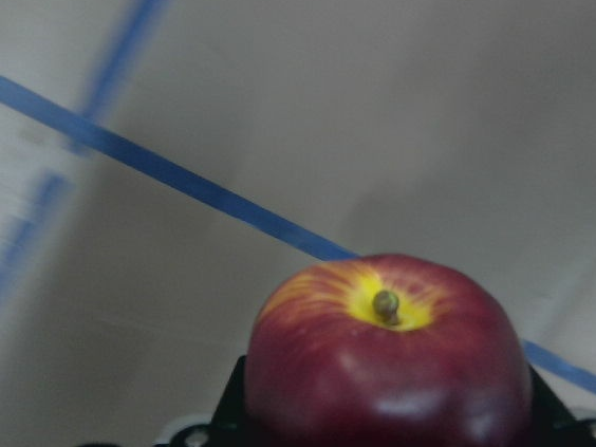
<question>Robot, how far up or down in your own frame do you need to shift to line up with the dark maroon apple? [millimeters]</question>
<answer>up by 24</answer>
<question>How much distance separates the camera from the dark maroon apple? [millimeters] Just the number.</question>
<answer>120</answer>
